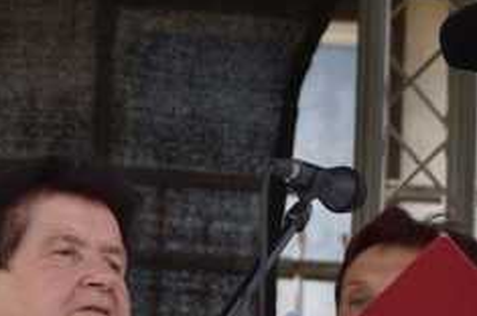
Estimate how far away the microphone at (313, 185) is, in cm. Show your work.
Edges: (273, 172), (364, 185)
True size across the line of sight ~ 12.7 cm
Apparent size = sqrt((364 - 273)**2 + (185 - 172)**2) = 92 px
Focal length ~ 1970 px
Depth = focal length * true size / apparent size = 1970 * 12.7 / 92 = 271.9 cm
